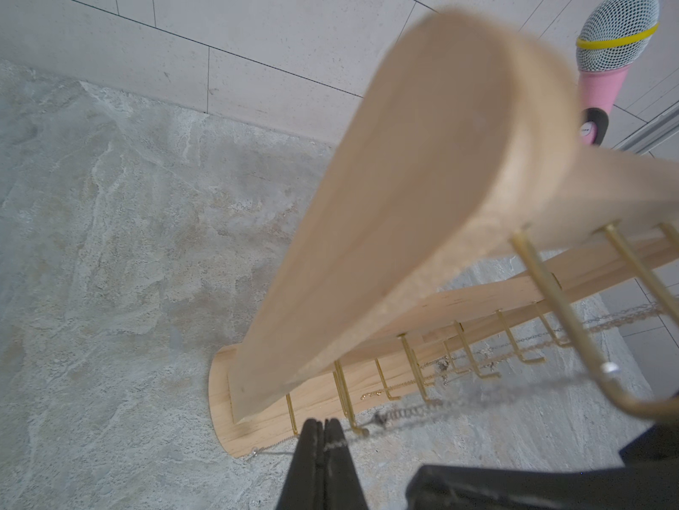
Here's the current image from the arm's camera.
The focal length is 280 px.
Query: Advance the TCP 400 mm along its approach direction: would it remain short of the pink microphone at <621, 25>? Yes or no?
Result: no
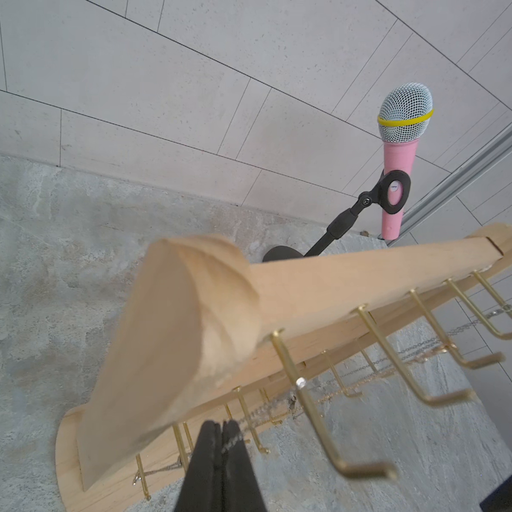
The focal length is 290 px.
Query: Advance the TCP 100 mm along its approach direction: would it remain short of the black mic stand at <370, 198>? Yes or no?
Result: yes
